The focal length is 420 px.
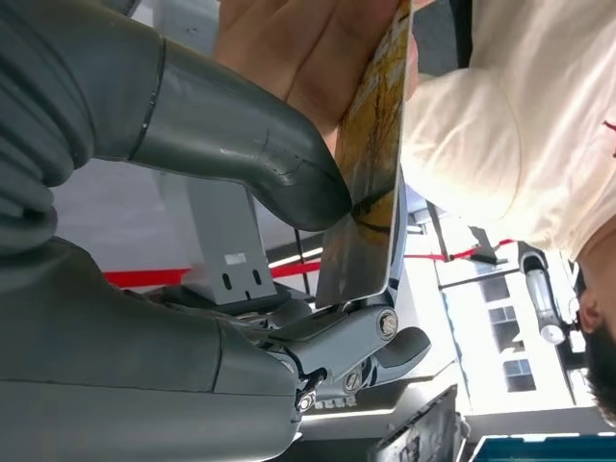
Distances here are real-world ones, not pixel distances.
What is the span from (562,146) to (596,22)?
147 millimetres

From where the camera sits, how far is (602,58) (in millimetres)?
467

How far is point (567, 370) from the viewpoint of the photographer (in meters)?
3.82

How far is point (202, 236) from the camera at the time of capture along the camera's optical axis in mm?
1088

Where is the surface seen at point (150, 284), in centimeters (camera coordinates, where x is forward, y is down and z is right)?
(118.2, 14.8, -43.3)

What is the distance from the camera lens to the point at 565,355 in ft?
12.65

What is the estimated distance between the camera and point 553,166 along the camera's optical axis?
0.50 meters

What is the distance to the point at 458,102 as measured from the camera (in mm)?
499

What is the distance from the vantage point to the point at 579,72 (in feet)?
1.55

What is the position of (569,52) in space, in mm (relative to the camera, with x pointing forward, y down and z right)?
(475, -216, 315)

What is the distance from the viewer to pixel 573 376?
3.78 m

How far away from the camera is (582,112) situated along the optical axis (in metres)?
0.49

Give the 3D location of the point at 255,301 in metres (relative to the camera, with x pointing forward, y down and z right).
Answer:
(1.076, 0.182, -0.132)
